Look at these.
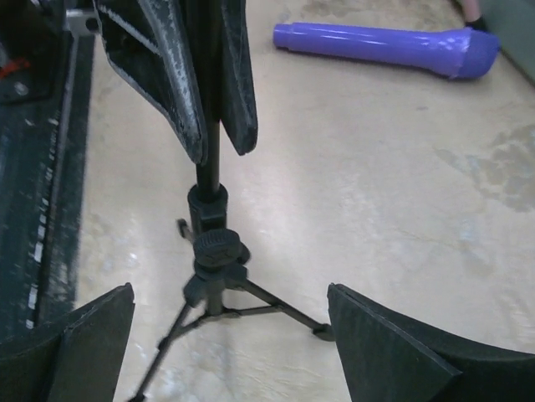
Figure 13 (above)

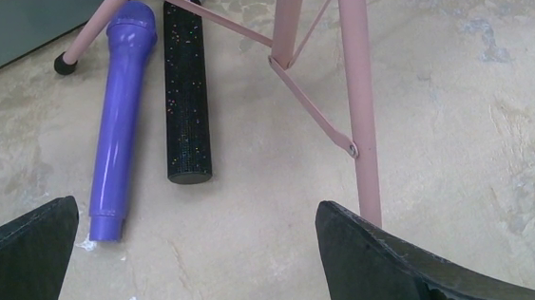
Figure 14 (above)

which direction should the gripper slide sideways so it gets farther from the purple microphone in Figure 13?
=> left
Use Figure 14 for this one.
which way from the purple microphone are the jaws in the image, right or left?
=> right
